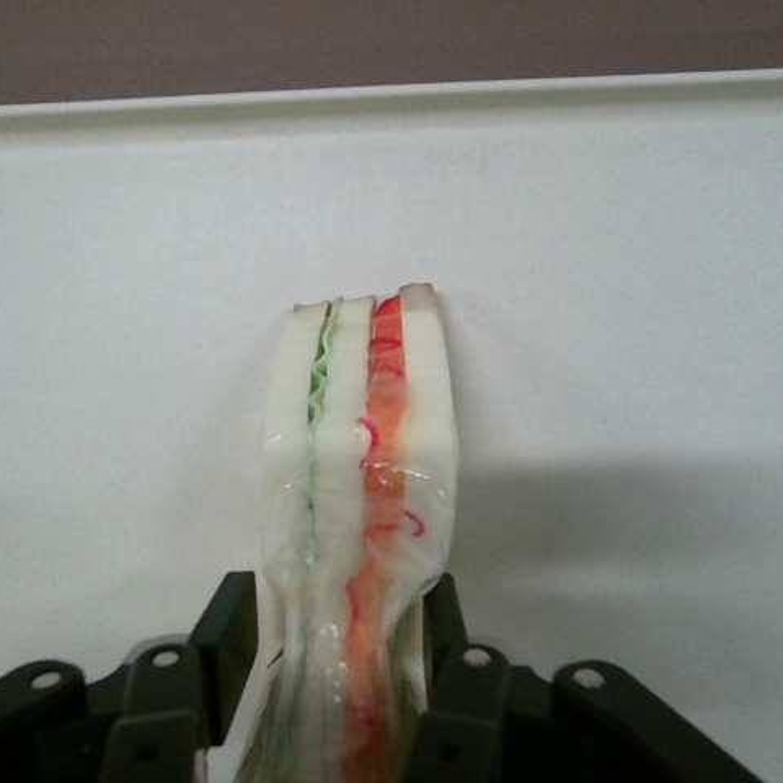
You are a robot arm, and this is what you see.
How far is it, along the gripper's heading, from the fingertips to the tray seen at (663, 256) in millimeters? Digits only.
57
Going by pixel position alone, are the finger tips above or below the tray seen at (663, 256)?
below
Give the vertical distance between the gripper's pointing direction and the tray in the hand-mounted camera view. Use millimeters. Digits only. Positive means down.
-91
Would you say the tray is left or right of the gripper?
right
